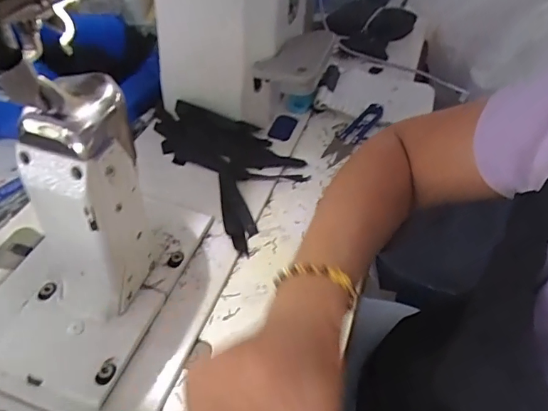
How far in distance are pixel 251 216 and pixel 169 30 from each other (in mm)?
191

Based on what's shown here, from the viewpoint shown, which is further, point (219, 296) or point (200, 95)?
point (200, 95)

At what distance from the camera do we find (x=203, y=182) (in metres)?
0.49

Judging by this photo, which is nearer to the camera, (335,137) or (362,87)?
(335,137)

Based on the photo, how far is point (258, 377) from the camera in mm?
191

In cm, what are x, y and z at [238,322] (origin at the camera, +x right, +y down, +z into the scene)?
(-3.0, 9.8, 38.3)

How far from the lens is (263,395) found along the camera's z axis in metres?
0.19

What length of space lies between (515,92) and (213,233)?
0.917 ft

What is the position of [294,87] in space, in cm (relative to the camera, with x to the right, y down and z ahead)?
(2.2, -12.3, 47.7)

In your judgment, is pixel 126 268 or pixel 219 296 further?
pixel 219 296

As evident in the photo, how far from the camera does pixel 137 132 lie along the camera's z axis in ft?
1.83

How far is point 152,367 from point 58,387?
66 mm

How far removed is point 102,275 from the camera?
1.128 ft

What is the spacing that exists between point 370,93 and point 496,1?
279 mm

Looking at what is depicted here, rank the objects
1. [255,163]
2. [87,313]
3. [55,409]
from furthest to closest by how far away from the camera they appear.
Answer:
1. [255,163]
2. [87,313]
3. [55,409]

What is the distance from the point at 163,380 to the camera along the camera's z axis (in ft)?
1.13

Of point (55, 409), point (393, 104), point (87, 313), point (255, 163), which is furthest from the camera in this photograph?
point (393, 104)

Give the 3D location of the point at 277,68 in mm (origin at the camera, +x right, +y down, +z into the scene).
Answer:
(4, -152, 510)

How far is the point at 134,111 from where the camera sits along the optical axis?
54.8 cm

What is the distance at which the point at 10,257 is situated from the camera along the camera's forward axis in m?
0.42

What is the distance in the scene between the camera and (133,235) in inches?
14.06

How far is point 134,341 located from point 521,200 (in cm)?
29.0
